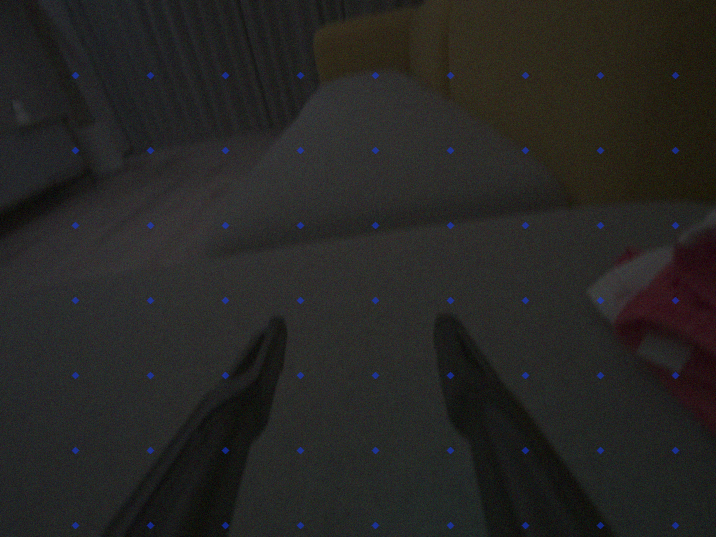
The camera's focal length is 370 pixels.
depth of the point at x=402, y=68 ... 2.45 m.
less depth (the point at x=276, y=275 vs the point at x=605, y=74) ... The point at x=276, y=275.
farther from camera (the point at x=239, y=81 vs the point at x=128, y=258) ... The point at x=239, y=81.
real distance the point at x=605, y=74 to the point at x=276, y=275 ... 0.47 m.
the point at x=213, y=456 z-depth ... 0.06 m.
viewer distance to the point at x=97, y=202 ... 2.25 m.
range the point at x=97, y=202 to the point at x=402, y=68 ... 2.08 m.
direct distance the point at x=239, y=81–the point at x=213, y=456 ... 3.84 m.
